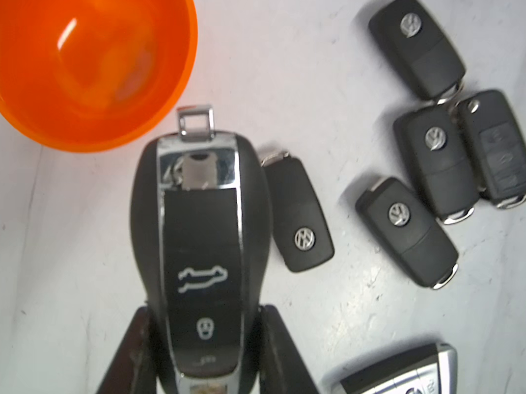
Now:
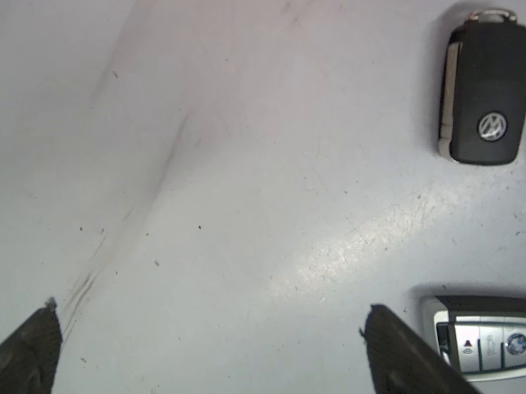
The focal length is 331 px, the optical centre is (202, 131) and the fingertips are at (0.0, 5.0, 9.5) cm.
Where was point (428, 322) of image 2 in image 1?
out of view
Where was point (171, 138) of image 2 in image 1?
[82, 343]
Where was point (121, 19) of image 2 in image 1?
[14, 269]
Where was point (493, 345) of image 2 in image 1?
out of view
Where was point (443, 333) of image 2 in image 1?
out of view
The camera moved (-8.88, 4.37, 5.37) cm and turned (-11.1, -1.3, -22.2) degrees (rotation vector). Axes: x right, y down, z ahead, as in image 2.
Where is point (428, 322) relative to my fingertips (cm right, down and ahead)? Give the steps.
Match in image 1: out of view, so can't triangulate
Depth: about 17.2 cm
Right of the camera: about 11.7 cm
Down from the camera: about 9.3 cm
From the fingertips = (right, down, depth) - fingertips = (11.7, 9.3, 17.2) - (0.0, 5.0, 9.5) = (11.7, 4.3, 7.7) cm
Between the fingers? no
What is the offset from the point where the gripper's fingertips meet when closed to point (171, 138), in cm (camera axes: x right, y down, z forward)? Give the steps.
Match in image 1: (82, 343)
Lens distortion: small
With the camera's turn undone = (82, 343) rotated by (11.1, 1.3, 22.2) degrees = (47, 210)
Shift in x = 47 - 171 = -124 px
Pixels from centre = 47 - 202 = -155 px
Depth = (focal length * move right - pixels from centre * move ahead) / shift = (331 * (-8.88) - (-155) * 5.37) / (-124) = (-2939.28 - (-832.35)) / (-124) = -2106.93 / (-124) = 17.0 cm
Right of the camera = (x - centre x) * depth / focal length = (171 - 202) * 17.0 / 331 = -1.6 cm
Down from the camera = (y - centre y) * depth / focal length = (138 - 131) * 17.0 / 331 = 0.4 cm
From the fingertips = (right, down, depth) - fingertips = (-1.6, 0.4, 17.0) - (0.0, 5.0, 9.5) = (-1.6, -4.6, 7.5) cm
Between the fingers? no
